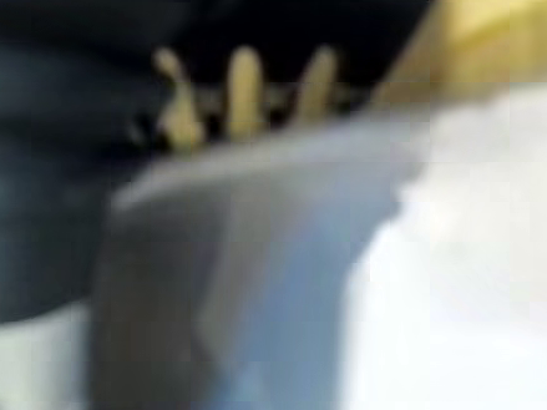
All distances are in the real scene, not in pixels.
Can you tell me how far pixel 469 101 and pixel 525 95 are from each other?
0.03 metres

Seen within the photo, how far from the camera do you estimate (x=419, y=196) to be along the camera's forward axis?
0.17m

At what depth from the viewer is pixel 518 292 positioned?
0.506 feet

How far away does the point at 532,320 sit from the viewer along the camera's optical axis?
151 mm

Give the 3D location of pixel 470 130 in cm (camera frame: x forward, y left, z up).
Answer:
(16.0, -7.6, 2.8)

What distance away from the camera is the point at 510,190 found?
0.16 m

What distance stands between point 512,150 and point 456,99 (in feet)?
0.12

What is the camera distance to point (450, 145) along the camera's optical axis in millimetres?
166

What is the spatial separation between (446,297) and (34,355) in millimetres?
162

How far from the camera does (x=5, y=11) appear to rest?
0.303ft

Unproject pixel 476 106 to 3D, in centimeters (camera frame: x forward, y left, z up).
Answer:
(15.6, -7.5, 3.6)

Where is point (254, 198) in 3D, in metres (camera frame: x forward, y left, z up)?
(0.198, 0.010, 0.003)

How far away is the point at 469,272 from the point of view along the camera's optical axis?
16.3cm

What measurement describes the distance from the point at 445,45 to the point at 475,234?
86 mm

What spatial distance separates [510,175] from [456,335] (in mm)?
68

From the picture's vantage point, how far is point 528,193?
156 millimetres

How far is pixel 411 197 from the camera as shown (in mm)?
176
